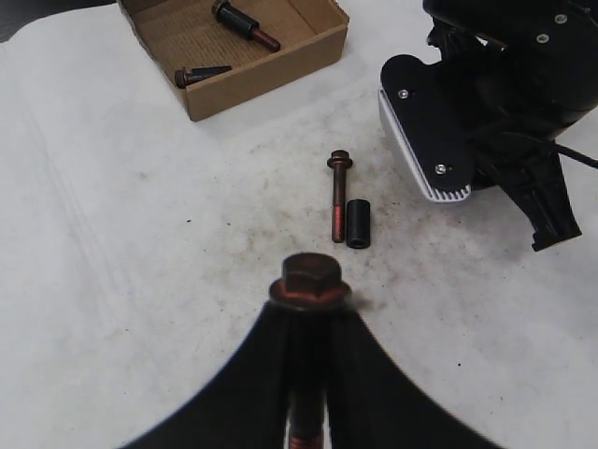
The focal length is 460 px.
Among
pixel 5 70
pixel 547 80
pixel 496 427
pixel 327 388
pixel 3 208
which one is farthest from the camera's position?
pixel 5 70

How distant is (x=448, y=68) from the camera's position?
0.793 ft

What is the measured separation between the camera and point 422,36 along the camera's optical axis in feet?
1.477

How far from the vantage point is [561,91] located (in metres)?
0.222

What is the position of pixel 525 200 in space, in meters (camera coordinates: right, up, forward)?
(0.132, 0.002, 0.272)

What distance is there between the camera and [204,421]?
0.217ft

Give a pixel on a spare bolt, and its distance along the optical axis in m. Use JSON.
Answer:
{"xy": [338, 198], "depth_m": 0.348}

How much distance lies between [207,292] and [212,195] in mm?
76

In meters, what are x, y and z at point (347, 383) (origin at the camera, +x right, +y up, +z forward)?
(0.008, -0.031, 0.081)

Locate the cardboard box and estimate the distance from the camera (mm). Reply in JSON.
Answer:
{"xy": [270, 73], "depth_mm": 386}

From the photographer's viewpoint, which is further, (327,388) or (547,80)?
(547,80)

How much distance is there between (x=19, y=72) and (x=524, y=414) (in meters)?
0.465

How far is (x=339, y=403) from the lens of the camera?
8.9 cm

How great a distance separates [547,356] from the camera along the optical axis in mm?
311

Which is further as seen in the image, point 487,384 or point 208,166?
point 208,166

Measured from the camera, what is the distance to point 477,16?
0.218 m

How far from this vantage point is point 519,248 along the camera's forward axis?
348 mm

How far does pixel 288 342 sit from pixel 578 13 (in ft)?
0.656

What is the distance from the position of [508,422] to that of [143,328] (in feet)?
0.786

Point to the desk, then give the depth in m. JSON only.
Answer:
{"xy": [139, 281], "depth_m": 0.319}
